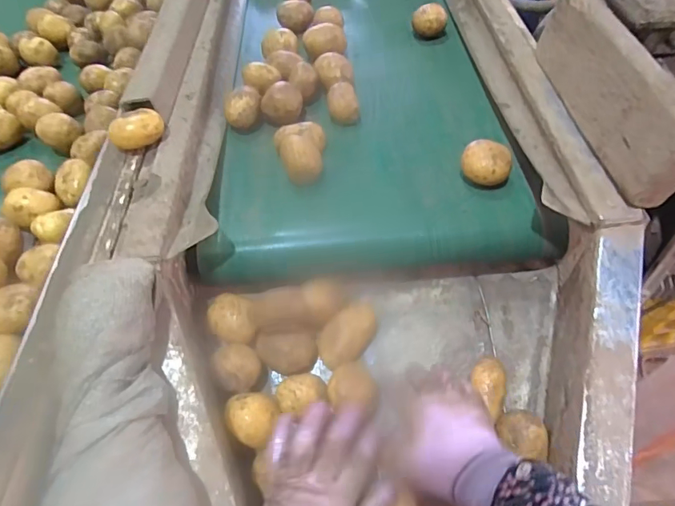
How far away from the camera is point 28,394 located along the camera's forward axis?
13.60 inches

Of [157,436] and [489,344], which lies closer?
[157,436]

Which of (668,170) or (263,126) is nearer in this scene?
(668,170)

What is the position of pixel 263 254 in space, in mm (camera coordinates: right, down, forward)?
(-79, 1, 498)

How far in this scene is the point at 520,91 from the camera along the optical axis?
56.6 centimetres

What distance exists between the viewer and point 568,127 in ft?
1.606

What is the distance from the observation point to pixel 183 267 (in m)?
0.494

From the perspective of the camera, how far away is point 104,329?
0.344m

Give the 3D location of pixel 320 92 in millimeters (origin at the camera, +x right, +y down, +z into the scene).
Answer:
(-23, -225, 641)

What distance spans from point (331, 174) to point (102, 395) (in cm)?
33.8

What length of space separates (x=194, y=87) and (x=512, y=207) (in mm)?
424

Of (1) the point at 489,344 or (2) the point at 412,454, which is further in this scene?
(1) the point at 489,344

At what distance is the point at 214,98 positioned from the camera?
2.054 feet

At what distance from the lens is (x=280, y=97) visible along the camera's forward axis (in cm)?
57.9

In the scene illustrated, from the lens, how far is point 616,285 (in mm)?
401

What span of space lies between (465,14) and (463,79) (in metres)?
0.171

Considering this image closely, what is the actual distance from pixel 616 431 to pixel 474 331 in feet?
0.577

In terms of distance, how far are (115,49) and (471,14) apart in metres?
0.568

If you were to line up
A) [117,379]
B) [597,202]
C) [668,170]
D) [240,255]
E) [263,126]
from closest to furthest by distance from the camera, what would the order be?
[117,379] → [668,170] → [597,202] → [240,255] → [263,126]

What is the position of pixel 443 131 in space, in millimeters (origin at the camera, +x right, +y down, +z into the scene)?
(136, -155, 581)

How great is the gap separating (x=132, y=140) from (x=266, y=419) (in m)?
0.334

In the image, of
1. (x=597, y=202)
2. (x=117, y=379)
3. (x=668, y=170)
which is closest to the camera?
(x=117, y=379)

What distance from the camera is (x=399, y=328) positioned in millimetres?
519
